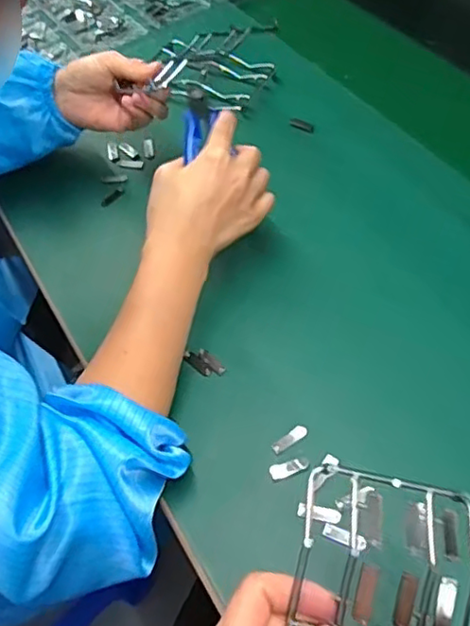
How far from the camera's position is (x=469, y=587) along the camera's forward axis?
299 millimetres

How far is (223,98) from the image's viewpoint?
662mm

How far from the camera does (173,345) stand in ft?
1.480

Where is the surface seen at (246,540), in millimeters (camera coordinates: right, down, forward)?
(7, 150, 411)

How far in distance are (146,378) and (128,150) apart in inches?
11.96

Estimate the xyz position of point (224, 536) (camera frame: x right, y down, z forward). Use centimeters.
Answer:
(-0.7, 14.9, 41.4)

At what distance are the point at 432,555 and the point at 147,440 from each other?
0.589 feet

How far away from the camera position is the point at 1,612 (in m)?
0.625

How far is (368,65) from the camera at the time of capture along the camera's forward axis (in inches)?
28.38

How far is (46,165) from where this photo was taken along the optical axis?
65.1cm

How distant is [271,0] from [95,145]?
35.4 cm

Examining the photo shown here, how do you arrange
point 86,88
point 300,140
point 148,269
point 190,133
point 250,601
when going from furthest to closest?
point 300,140, point 86,88, point 190,133, point 148,269, point 250,601

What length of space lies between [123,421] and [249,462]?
4.09 inches

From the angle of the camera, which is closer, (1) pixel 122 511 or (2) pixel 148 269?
(1) pixel 122 511

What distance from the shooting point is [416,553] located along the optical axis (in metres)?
0.300

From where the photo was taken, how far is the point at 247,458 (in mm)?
442

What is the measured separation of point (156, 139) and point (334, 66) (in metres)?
0.243

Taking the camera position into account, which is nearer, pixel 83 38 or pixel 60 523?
pixel 60 523

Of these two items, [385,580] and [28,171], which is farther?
[28,171]

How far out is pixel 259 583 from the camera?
29.1 centimetres

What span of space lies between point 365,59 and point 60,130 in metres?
0.385

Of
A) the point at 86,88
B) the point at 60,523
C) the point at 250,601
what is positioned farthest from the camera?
the point at 86,88

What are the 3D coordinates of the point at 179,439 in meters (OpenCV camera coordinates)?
(-0.039, 0.087, 0.426)
